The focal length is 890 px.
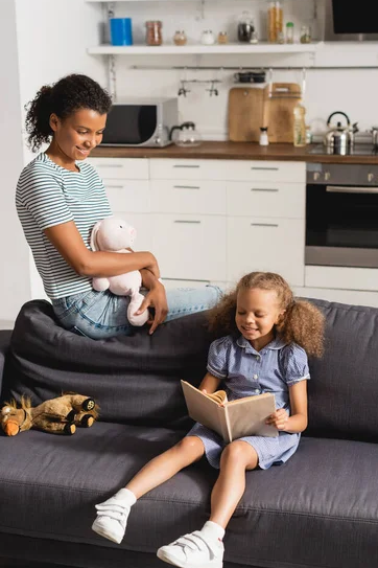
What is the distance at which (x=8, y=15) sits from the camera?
445 cm

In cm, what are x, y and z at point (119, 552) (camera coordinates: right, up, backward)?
(-19, -73, -239)

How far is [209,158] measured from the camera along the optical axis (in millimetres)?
5010

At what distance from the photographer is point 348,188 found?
4.86m

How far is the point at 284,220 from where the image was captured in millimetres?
5002

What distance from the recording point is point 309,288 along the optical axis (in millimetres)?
5106

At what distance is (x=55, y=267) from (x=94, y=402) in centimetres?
45

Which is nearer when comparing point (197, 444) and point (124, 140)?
point (197, 444)

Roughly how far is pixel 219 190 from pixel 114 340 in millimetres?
2311

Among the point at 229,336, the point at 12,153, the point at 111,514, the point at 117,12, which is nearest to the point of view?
the point at 111,514

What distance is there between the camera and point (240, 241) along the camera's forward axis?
5102 millimetres

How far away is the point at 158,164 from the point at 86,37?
3.11 ft

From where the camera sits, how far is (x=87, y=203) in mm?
2856

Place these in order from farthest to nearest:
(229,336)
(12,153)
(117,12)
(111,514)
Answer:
(117,12), (12,153), (229,336), (111,514)

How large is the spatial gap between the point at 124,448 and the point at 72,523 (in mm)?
286

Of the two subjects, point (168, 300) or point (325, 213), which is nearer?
point (168, 300)

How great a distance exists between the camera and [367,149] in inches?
200

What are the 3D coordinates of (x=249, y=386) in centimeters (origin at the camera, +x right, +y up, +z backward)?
(18, -30, -261)

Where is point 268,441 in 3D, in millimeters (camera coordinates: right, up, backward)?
(221, -436, -2447)

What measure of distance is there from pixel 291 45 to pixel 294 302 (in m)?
2.88

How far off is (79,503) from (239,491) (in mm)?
436

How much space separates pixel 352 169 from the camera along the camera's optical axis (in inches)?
191
